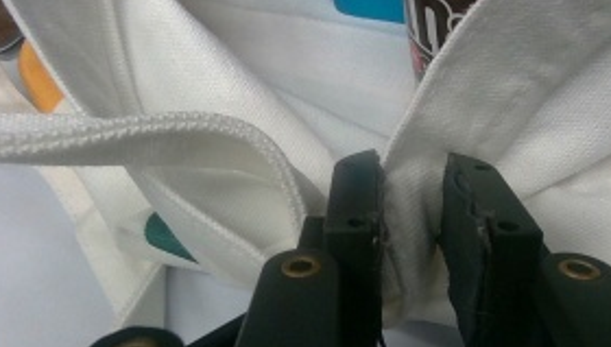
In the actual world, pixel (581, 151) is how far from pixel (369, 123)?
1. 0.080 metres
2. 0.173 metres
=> 1
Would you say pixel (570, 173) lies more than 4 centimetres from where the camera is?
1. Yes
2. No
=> 1
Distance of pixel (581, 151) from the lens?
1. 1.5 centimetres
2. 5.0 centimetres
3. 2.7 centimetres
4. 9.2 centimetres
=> 4
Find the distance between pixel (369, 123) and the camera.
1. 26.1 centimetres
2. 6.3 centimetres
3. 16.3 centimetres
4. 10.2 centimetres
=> 3
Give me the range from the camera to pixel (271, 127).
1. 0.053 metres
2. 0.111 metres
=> 2
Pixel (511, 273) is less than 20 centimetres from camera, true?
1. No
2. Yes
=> 2
